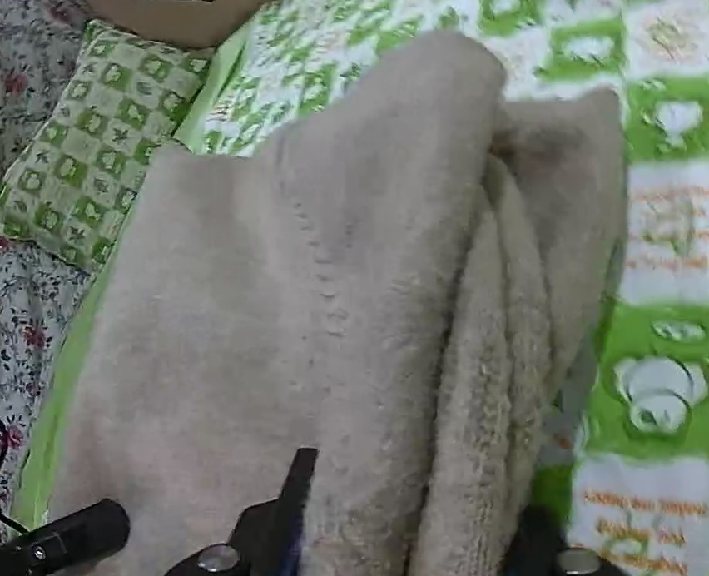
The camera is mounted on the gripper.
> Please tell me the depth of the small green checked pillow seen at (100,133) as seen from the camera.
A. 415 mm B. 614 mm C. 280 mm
B
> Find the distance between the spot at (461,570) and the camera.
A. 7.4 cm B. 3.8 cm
A
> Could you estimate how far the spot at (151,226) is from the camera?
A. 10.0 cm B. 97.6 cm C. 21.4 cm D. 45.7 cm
C
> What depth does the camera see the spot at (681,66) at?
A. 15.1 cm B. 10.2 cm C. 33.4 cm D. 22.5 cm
A
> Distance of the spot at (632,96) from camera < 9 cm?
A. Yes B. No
B
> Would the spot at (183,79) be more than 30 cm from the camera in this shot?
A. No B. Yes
B
